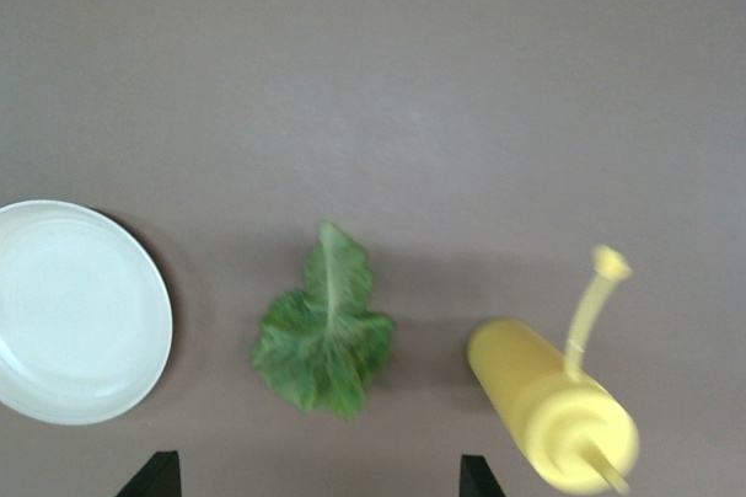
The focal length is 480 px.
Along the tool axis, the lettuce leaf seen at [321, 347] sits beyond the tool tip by 25.2 centimeters.
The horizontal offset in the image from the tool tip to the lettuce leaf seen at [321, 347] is 1.7 centimeters left.
